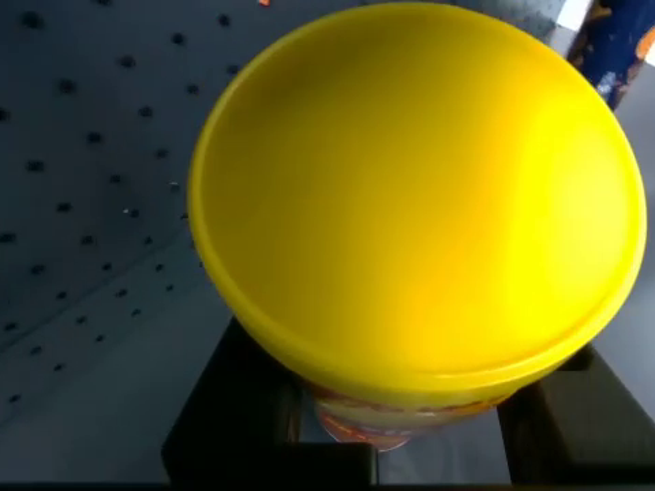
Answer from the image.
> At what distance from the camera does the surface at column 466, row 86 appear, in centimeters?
Somewhere near 7.4 centimeters.
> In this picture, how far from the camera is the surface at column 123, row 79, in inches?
7.8 inches or so.
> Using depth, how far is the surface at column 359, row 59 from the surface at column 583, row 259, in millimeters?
Approximately 48 millimeters.
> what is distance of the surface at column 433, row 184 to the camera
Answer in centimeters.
About 6.8 centimeters from the camera.
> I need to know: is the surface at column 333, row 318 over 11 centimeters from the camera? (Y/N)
N
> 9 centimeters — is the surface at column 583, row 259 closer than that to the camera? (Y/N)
Y
